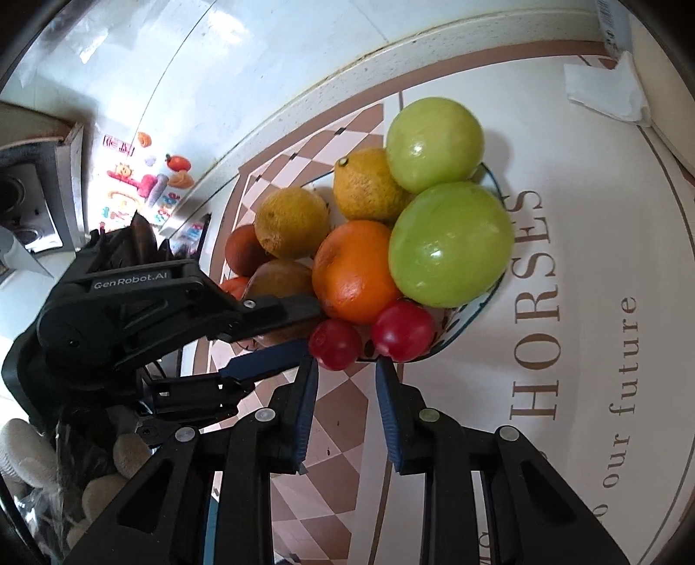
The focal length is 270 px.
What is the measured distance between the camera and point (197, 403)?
0.135 meters

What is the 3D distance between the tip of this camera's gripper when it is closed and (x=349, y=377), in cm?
6.5

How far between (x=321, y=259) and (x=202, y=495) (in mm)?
131

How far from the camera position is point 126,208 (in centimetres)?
55.8

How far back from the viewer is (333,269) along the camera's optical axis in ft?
0.474

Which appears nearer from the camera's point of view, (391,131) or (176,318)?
(176,318)

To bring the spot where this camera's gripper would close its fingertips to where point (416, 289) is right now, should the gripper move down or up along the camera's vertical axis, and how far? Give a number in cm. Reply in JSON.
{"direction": "up", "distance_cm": 3.9}

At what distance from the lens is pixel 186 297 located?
9.0 cm

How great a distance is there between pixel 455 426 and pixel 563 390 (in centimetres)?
9.0

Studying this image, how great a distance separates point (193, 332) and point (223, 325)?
14 mm

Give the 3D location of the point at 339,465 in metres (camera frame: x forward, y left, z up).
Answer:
(0.175, 0.005, -0.129)

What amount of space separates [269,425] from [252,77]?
38.9 centimetres

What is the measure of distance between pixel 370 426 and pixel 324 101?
372 millimetres

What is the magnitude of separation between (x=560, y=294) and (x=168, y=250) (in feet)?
1.971

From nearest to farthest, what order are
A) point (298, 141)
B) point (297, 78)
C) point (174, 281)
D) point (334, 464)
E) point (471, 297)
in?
1. point (174, 281)
2. point (471, 297)
3. point (334, 464)
4. point (297, 78)
5. point (298, 141)

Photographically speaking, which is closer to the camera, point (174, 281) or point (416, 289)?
point (174, 281)

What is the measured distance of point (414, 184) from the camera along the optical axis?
12.6 centimetres

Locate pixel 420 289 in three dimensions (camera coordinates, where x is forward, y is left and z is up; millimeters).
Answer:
(113, -32, 3)

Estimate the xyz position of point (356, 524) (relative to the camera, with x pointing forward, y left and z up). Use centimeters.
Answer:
(15.0, -0.8, -17.5)

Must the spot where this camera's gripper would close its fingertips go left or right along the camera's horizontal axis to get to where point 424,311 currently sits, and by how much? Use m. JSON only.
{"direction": "right", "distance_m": 0.038}

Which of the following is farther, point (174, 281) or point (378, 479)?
point (378, 479)

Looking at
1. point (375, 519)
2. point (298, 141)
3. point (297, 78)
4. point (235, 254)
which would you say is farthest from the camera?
point (298, 141)

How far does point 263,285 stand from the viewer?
169 mm

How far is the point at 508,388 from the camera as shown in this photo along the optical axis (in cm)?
12.3

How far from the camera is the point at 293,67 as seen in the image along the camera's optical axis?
0.799 ft

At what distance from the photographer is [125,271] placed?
7.8 centimetres

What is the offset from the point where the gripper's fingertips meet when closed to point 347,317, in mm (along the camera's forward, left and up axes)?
(17, 0, 25)
